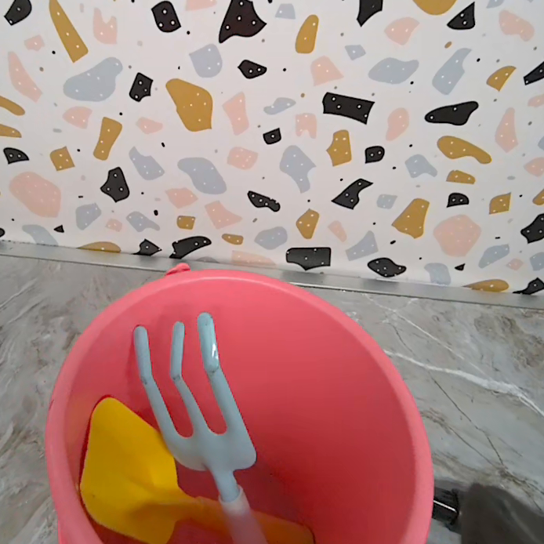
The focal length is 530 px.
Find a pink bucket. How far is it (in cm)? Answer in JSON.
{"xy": [339, 473], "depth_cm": 36.7}
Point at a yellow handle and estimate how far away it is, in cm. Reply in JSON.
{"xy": [291, 542], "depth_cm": 38.0}
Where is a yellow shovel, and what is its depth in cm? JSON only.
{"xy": [135, 499], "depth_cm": 33.5}
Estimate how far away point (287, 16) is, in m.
0.48
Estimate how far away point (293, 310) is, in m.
0.36
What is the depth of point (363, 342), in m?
0.34
